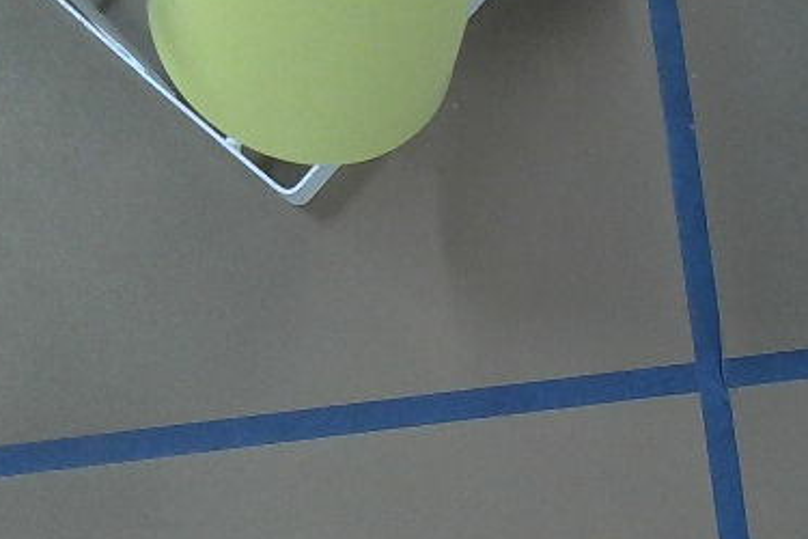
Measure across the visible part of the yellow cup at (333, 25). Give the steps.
Physical span ≈ 7.5 cm
Opposite edges: (151, 25), (464, 25)
Span in the image = 464 − 151 = 313 px
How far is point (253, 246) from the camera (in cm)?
32.9
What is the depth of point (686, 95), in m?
0.337
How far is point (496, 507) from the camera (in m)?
0.326
